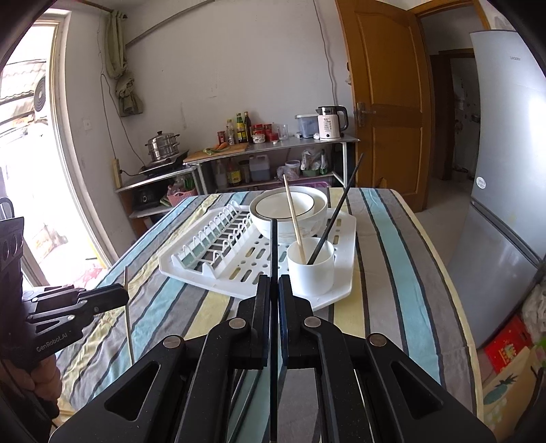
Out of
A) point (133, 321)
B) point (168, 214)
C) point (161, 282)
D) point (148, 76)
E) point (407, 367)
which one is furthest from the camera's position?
point (148, 76)

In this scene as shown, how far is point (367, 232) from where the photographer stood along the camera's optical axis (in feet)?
1.379

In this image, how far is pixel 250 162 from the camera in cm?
162.6

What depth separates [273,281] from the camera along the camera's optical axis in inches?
4.57

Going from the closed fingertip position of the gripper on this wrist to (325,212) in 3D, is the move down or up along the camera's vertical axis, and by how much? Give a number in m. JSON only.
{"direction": "up", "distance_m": 0.067}

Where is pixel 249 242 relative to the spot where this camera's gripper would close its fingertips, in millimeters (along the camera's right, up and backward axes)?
(-48, 8, -315)

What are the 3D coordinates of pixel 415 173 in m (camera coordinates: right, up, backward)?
(1.254, 0.482, -1.481)

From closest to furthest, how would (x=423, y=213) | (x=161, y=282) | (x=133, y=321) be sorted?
(x=133, y=321)
(x=161, y=282)
(x=423, y=213)

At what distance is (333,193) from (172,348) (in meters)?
0.604

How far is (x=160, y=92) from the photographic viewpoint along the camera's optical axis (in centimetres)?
136.6

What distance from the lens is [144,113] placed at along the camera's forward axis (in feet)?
4.739

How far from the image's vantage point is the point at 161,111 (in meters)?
1.463

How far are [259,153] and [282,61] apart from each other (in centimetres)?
83.6

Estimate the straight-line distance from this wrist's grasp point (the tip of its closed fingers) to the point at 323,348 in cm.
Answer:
6.8

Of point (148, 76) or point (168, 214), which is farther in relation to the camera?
point (148, 76)

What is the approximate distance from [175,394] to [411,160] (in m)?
1.933

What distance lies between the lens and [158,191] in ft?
4.925

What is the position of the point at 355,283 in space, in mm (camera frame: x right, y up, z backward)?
(135, -87, -313)

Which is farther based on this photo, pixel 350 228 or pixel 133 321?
pixel 350 228

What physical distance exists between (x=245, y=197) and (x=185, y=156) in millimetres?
1190

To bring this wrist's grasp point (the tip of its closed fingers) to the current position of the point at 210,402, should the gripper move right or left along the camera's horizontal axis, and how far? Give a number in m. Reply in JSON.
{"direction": "left", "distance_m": 0.018}

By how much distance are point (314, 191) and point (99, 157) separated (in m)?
1.568

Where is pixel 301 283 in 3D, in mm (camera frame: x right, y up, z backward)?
(42, -76, -285)

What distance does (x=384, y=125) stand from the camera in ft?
4.172

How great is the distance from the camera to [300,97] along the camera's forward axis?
147.9 centimetres

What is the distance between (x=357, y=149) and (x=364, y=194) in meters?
0.998

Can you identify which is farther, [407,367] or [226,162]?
[226,162]
